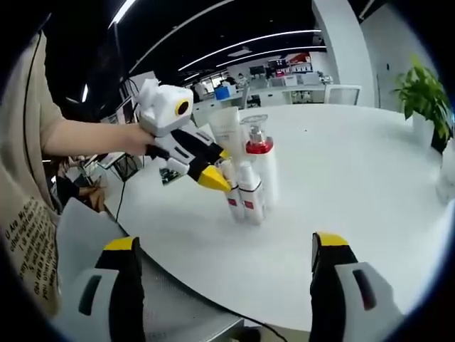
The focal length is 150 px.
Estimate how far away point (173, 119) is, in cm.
19.8
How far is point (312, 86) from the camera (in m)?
2.051
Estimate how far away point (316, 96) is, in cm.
343.0
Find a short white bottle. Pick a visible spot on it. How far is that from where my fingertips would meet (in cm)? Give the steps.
Where the fingertips would meet: pixel (238, 232), depth ≈ 12.8 cm
Short white bottle: pixel (250, 184), depth ≈ 20.6 cm
Forward = object depth - fingertip depth = 20.6 - 12.8 = 7.8 cm
Right of the fingertips ≈ 2.3 cm
Down from the fingertips ≈ -3.6 cm
Straight-line distance = √(forward² + right² + down²) = √(7.8² + 2.3² + (-3.6)²) = 8.9 cm
